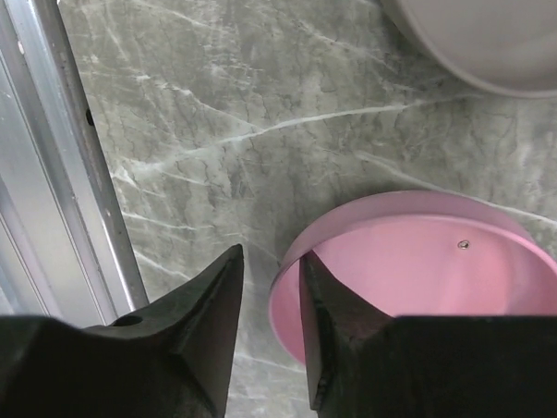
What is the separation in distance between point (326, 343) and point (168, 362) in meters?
0.027

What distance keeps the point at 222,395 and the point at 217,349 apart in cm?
1.9

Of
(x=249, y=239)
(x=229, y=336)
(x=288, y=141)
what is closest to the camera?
(x=229, y=336)

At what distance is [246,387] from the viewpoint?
214 millimetres

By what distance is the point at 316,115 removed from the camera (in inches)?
5.45

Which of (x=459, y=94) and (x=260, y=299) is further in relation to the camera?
(x=260, y=299)

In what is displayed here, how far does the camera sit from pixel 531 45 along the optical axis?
4.65 inches

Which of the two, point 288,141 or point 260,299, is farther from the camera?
point 260,299

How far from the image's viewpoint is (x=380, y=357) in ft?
0.133

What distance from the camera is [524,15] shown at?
0.116 meters

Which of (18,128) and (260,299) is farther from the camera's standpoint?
(260,299)

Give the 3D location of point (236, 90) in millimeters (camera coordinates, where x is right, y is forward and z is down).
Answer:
(-15, 136, -44)

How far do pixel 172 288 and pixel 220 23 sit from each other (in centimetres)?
12.2

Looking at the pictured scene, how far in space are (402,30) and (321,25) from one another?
0.088 feet

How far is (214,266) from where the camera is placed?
0.118 metres

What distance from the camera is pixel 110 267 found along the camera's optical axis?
0.578 feet

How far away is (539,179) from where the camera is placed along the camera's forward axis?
0.146 m

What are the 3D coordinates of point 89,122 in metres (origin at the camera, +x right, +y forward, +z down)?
(-0.076, 0.145, -0.035)

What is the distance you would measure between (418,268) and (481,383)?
134mm

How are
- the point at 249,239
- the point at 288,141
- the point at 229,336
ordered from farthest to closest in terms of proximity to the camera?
the point at 249,239, the point at 288,141, the point at 229,336

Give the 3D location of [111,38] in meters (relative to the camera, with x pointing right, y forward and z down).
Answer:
(-0.060, 0.129, -0.061)

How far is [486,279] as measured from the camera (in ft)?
0.503

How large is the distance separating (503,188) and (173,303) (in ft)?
0.450
